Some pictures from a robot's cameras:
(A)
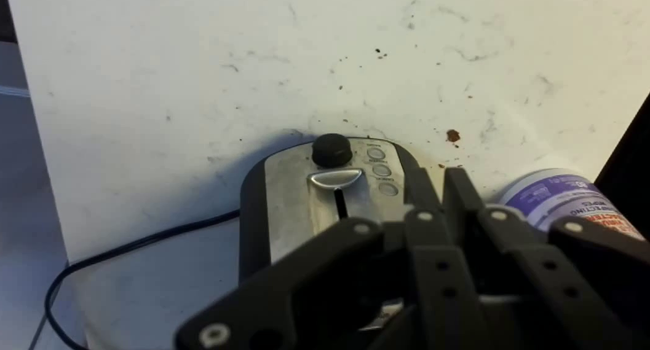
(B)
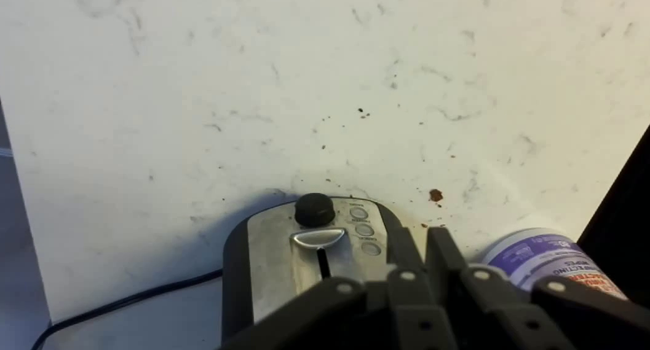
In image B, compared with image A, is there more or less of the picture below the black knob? less
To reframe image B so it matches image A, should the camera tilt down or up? down
